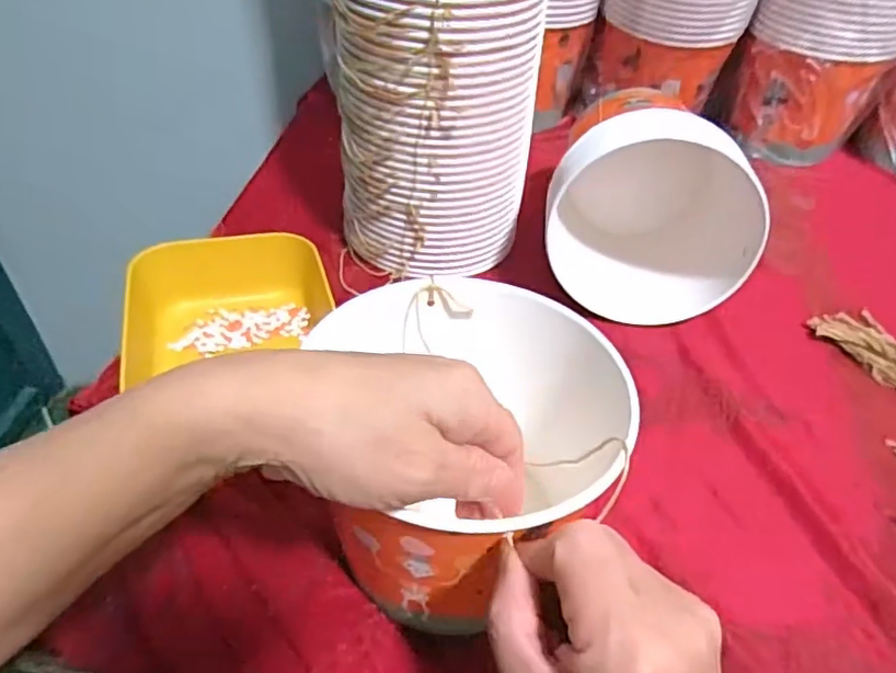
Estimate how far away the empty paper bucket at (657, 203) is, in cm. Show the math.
Edge pixels: (544, 215), (770, 215)
Real span ≈ 19.4 cm
Span in the image = 770 - 544 = 226 px
Focal length ≈ 640 px
Depth = focal length × real span / span in the image = 640 × 19.4 / 226 = 54.9 cm
